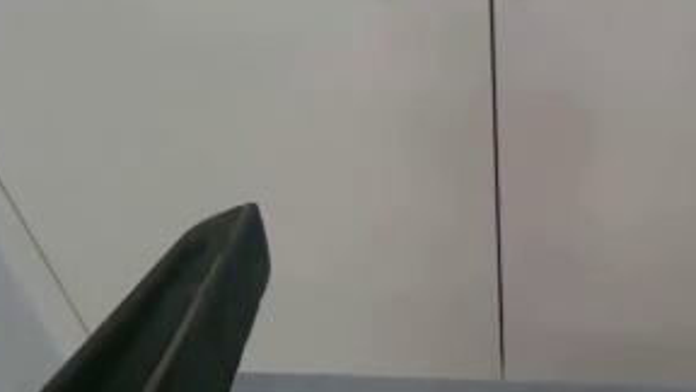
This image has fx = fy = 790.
The offset in depth of the surface at x=583, y=310 relative to the surface at x=639, y=114 is 13.9 centimetres.
The 3D distance between the surface at x=78, y=199 and the surface at x=373, y=8 comes to 31.5 centimetres.
Of the surface at x=358, y=127 and the surface at x=692, y=376, the one nearer the lens is the surface at x=358, y=127.
The surface at x=673, y=197 sits 57.1 centimetres from the camera.
